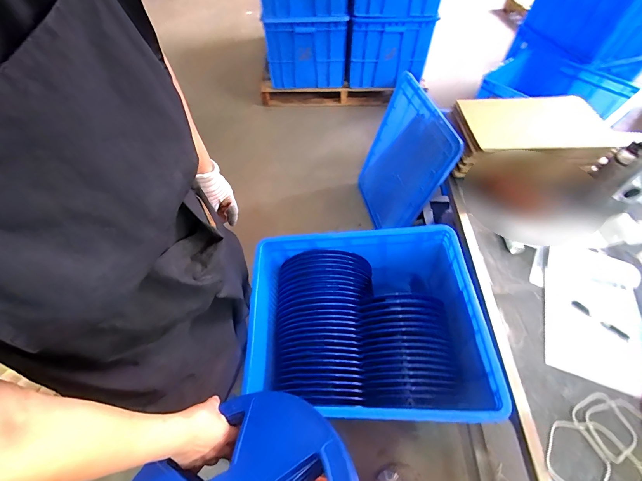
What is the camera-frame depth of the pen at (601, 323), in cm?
72.2
